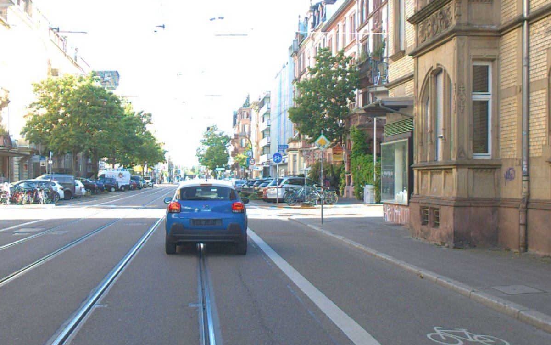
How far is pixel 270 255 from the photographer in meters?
15.0

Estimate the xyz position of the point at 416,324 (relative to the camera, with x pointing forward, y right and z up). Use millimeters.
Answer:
(8236, 1542, -1578)

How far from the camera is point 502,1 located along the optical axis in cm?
1686

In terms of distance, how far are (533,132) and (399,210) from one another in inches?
378

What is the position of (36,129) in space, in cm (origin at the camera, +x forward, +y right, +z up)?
(5954, -1954, 334)

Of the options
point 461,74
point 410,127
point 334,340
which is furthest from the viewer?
point 410,127

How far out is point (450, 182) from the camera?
17.5m

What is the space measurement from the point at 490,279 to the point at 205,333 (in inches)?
226

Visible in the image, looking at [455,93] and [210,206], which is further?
[455,93]

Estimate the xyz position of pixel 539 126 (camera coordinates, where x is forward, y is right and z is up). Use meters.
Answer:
(15.34, 5.29, 0.88)

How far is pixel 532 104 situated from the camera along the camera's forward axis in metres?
15.7

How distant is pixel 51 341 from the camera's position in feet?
22.5

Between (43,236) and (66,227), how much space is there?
12.7 feet

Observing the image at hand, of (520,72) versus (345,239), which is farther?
(345,239)

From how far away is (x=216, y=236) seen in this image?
47.2 ft

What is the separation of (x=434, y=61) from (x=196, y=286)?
10.1 metres

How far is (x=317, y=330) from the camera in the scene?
7701mm

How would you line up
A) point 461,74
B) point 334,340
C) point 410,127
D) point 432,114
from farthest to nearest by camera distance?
1. point 410,127
2. point 432,114
3. point 461,74
4. point 334,340

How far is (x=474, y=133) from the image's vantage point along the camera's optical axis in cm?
1697

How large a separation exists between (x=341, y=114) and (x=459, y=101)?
36.0 m

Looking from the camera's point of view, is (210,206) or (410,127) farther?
(410,127)

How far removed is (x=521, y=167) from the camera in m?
15.9

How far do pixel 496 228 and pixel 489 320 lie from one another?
328 inches
